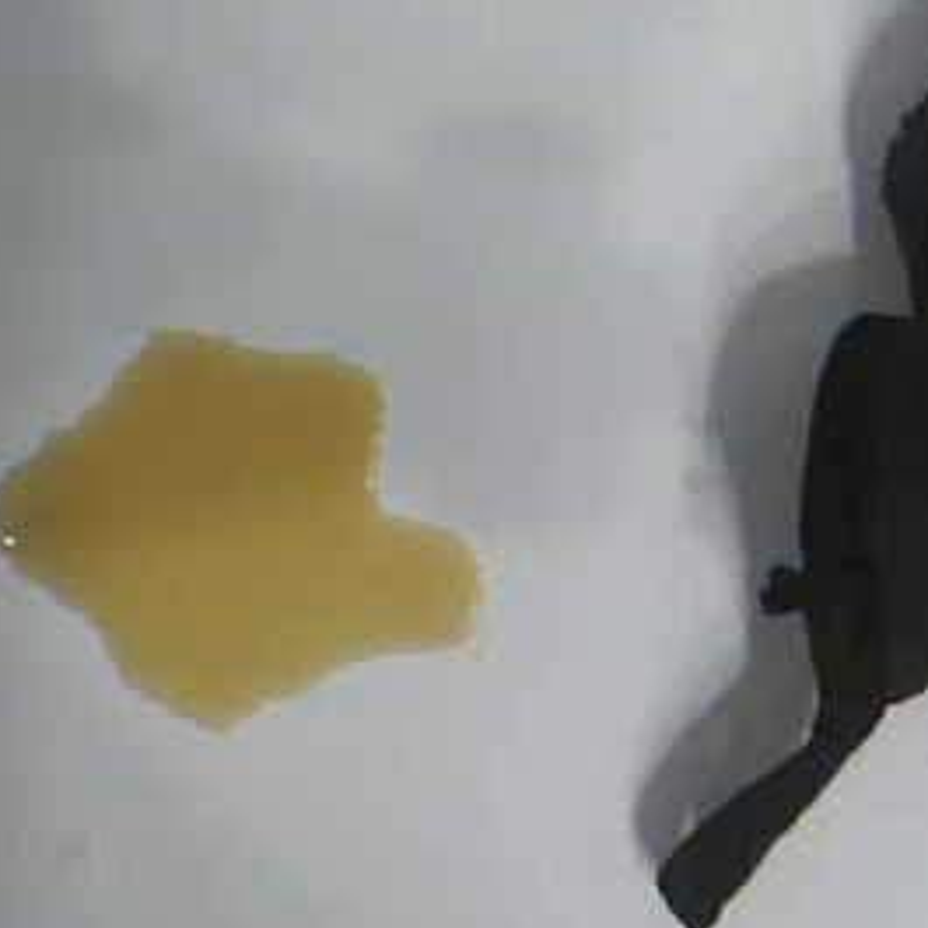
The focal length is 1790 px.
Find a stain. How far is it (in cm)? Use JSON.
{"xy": [204, 520], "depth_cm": 28.2}
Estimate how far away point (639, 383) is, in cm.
26.3
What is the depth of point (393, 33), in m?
0.27
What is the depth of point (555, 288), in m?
0.27
